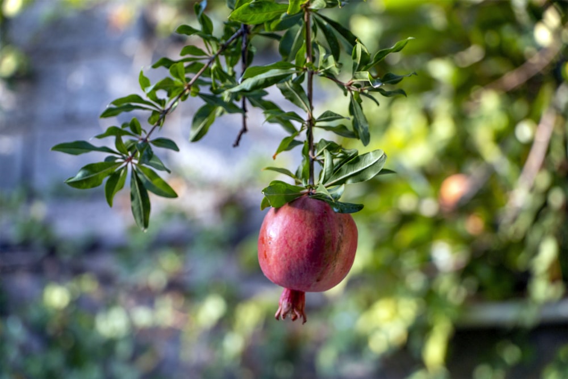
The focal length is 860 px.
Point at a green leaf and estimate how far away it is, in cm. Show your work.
Location: (263, 79)
Edges: (228, 90), (297, 70)
Size in the image = √((297 − 228)² + (90 − 70)²) = 72 px
True size ≈ 5.6 cm
Distance = focal length × true size ÷ size in the image = 860 × 5.6 ÷ 72 = 66.9 cm
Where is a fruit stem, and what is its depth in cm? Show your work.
Location: (309, 92)
Edges: (307, 8), (312, 186)
Size in the image = √((312 − 307)² + (186 − 8)²) = 178 px
True size ≈ 13.9 cm
Distance = focal length × true size ÷ size in the image = 860 × 13.9 ÷ 178 = 67.2 cm
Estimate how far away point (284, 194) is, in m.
0.65
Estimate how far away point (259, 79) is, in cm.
66.6
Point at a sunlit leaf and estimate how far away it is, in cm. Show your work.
Location: (80, 148)
Edges: (51, 148), (119, 153)
Size in the image = √((119 − 51)² + (153 − 148)²) = 68 px
True size ≈ 5.7 cm
Distance = focal length × true size ÷ size in the image = 860 × 5.7 ÷ 68 = 72.1 cm
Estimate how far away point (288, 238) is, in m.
0.65
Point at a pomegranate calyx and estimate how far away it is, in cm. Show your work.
Location: (291, 305)
Edges: (284, 319), (295, 290)
Size in the image = √((295 − 284)² + (319 − 290)²) = 31 px
True size ≈ 2.5 cm
Distance = focal length × true size ÷ size in the image = 860 × 2.5 ÷ 31 = 69.4 cm
